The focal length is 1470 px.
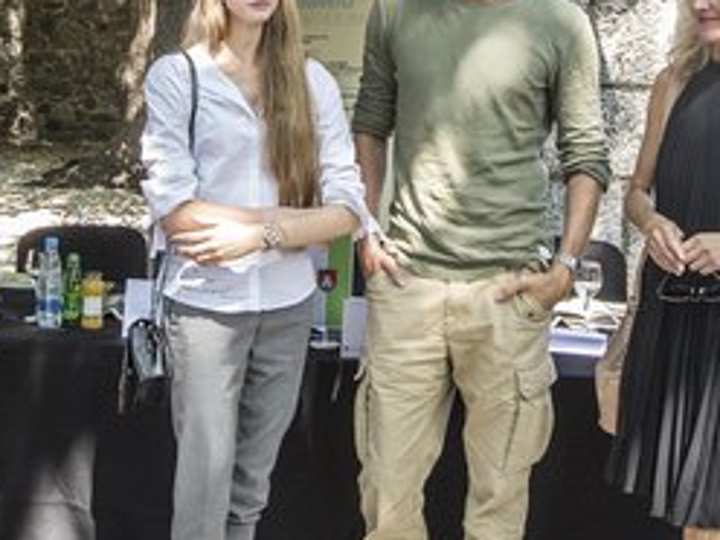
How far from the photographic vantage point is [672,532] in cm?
367

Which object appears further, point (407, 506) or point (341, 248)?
point (341, 248)

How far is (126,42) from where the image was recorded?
16926 mm

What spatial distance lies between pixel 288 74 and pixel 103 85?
1478 cm

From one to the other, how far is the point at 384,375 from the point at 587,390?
610 millimetres

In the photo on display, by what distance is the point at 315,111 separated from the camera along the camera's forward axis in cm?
309

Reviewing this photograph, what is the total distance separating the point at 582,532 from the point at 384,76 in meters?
1.26

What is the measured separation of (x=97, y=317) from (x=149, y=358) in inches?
31.9

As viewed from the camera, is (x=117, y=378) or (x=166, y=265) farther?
(x=117, y=378)

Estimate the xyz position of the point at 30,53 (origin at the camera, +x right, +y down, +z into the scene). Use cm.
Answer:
(-388, -254, 1747)

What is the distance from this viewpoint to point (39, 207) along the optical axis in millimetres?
12921

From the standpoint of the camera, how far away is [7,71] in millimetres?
17479

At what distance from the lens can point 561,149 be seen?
324 centimetres

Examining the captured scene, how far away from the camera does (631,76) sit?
5.29m

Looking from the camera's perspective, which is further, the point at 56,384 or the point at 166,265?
the point at 56,384

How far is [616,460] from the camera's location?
3077 millimetres

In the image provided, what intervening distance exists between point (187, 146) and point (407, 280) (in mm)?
583

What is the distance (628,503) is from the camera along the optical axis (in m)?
3.67

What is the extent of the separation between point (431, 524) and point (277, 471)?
0.42m

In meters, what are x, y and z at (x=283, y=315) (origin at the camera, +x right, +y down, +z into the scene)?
(-0.16, 0.09, 3.08)

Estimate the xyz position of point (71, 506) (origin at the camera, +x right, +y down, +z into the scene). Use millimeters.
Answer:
(-768, 630, 3898)
